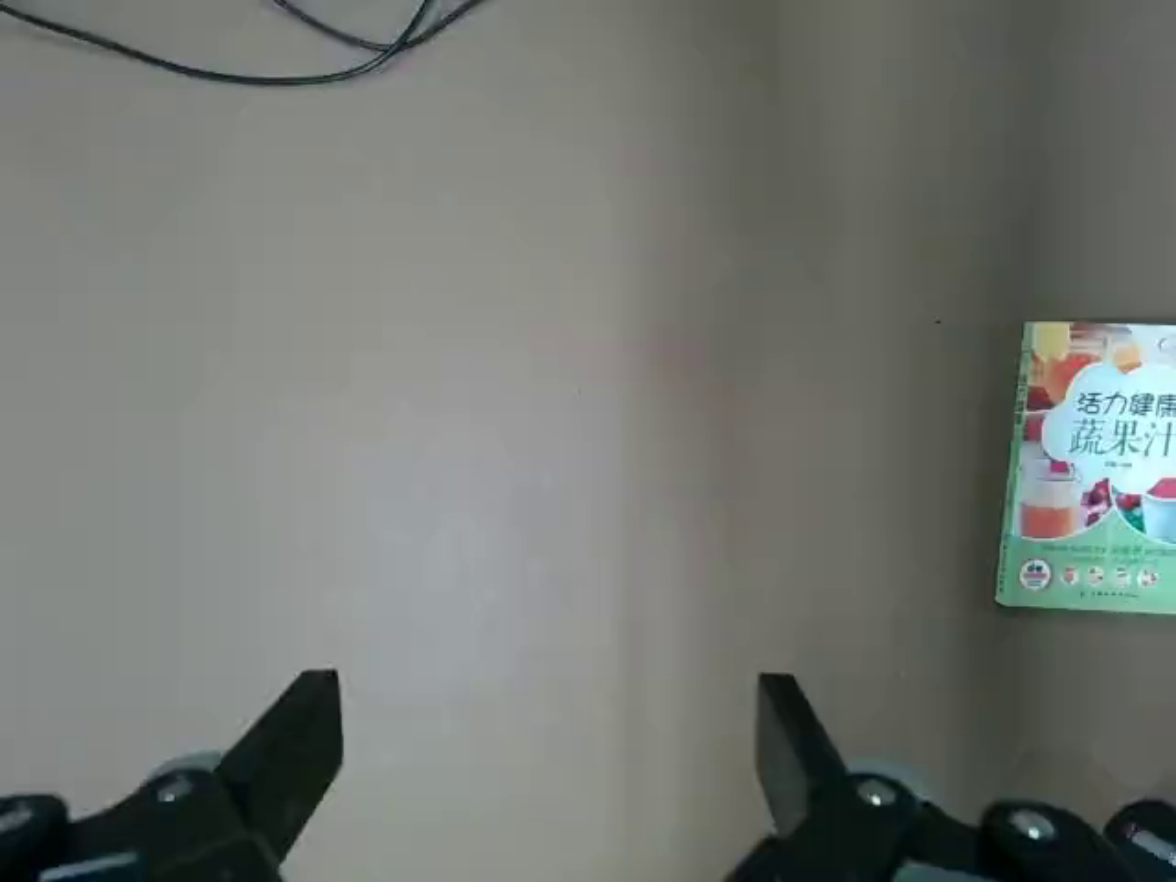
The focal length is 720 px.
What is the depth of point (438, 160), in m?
0.563
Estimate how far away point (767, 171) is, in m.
0.567
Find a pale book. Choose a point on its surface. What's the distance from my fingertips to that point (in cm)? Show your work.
Where the fingertips would meet: at (553, 682), depth ≈ 15.6 cm
Pale book: at (1097, 460), depth ≈ 58.8 cm
Ahead = object depth − fingertip depth = 58.8 − 15.6 = 43.2 cm
Right of the fingertips ≈ 43.0 cm
Down from the fingertips ≈ -4.3 cm
Distance = √(ahead² + right² + down²) = √(43.2² + 43.0² + (-4.3)²) = 61.1 cm
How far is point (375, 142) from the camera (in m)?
0.561
